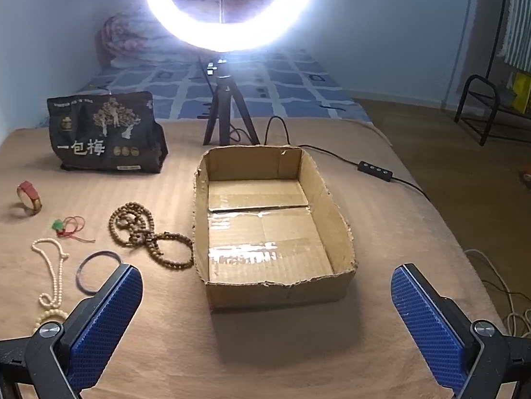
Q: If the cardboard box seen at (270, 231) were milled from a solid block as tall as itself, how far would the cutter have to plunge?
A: 2 in
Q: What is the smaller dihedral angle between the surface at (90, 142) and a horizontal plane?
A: 71 degrees
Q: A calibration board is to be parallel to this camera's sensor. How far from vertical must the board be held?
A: 40 degrees
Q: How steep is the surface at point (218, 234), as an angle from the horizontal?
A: 1 degree
